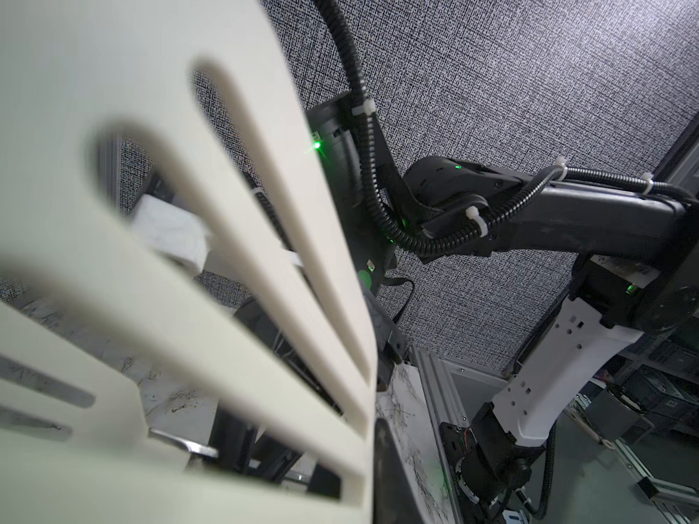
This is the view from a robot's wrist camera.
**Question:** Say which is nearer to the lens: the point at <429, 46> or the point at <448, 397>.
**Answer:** the point at <429, 46>

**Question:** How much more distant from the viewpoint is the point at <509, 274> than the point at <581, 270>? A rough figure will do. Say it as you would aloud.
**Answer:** three hundred eleven millimetres

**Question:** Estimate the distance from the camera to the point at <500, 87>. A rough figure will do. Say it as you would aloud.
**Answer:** five hundred three millimetres

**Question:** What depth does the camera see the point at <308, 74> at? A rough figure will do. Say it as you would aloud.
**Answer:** five hundred millimetres

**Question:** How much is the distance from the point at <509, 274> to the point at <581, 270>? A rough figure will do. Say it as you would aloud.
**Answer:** three hundred twenty-three millimetres

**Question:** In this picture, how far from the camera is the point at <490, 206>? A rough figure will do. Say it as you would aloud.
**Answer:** two hundred seventeen millimetres

